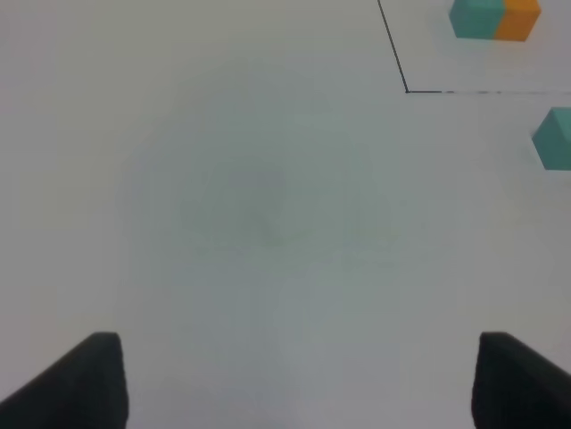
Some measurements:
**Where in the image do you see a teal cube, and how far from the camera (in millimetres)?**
column 555, row 138, 441mm

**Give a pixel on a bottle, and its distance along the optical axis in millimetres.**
not in the image

